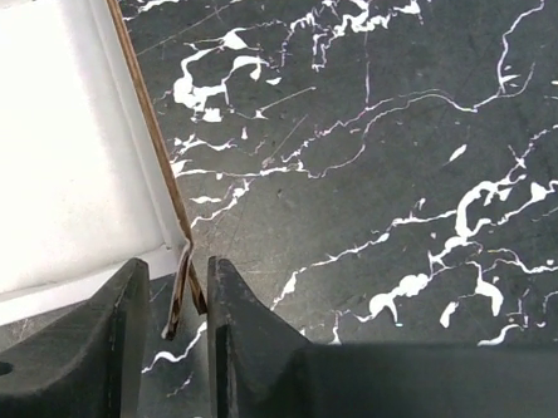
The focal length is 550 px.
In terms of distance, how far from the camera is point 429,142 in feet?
0.806

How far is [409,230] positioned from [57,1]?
177 mm

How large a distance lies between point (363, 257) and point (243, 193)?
0.057 m

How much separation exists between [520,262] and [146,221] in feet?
0.527

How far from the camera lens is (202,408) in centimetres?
21.6

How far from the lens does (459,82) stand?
0.251 meters

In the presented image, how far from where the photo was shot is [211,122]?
0.227 metres

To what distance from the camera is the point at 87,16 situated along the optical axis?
0.715 ft

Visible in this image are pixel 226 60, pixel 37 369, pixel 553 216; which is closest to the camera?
pixel 37 369

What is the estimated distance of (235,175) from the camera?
0.745 feet

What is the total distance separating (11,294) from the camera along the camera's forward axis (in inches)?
7.73

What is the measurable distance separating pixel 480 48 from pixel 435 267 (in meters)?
0.100

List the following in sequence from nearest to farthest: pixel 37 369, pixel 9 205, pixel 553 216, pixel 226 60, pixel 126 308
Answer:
pixel 37 369 < pixel 126 308 < pixel 9 205 < pixel 226 60 < pixel 553 216

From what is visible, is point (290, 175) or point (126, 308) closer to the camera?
point (126, 308)

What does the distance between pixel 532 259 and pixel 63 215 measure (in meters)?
0.199

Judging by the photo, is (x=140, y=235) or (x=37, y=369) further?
(x=140, y=235)

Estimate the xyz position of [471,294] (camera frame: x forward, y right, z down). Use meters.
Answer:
(0.243, 0.080, 0.036)

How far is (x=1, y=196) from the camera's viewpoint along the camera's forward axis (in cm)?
20.5

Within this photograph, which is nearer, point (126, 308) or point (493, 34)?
point (126, 308)

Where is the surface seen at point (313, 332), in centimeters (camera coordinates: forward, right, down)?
(22.8, 1.3, 5.0)

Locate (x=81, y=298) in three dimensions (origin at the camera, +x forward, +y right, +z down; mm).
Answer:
(196, -74, 33)

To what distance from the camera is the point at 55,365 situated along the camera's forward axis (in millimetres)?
72

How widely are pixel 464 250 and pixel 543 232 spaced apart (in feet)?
0.122
